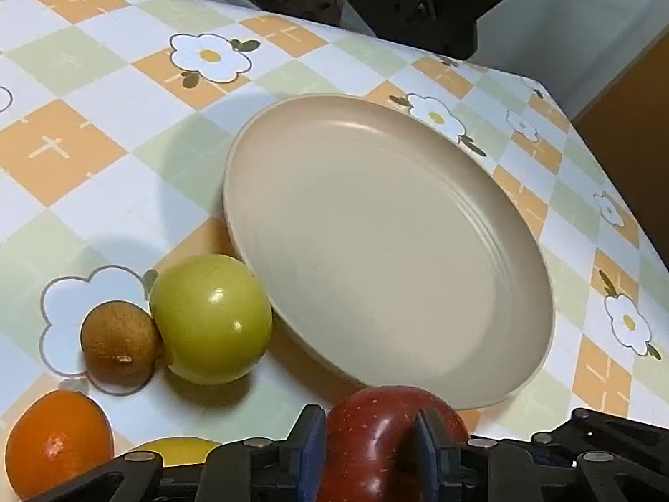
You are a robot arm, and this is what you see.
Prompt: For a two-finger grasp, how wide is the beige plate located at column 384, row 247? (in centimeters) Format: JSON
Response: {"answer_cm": 18.9}

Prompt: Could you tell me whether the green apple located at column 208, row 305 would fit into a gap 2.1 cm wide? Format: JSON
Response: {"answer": false}

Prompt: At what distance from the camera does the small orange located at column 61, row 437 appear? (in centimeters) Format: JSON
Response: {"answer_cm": 13.3}

